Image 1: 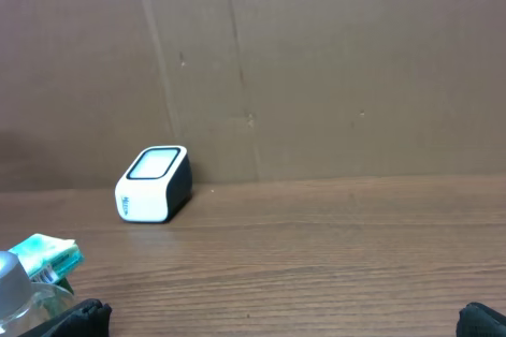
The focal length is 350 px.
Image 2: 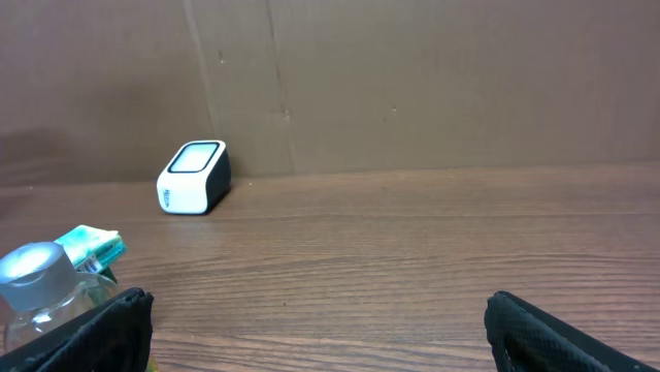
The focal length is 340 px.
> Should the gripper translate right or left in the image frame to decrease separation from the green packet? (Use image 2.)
left
